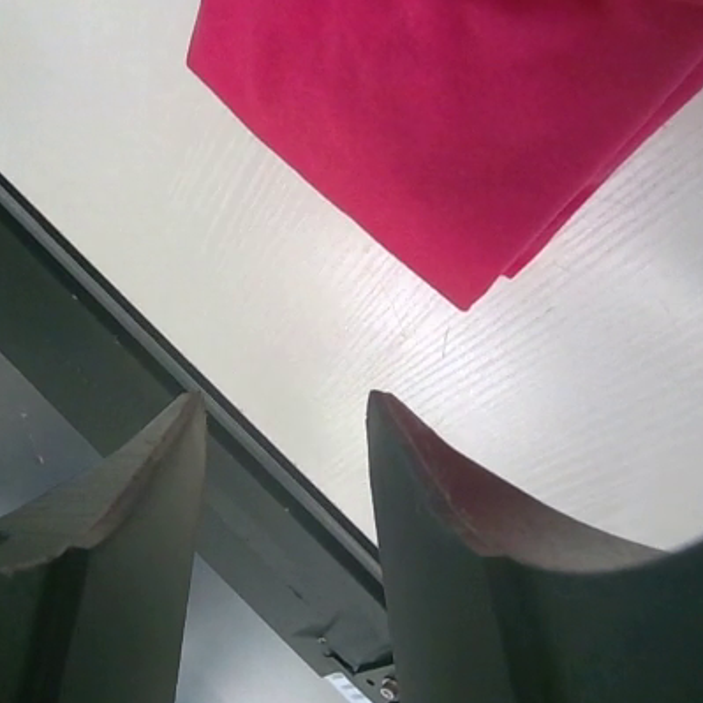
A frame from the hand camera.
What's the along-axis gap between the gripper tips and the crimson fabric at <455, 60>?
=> 110 mm more.
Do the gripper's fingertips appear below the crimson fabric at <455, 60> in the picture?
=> Yes.
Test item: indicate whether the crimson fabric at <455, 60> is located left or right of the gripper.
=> That's right.
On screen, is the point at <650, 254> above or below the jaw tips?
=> In the photo, the point at <650, 254> is above the jaw tips.
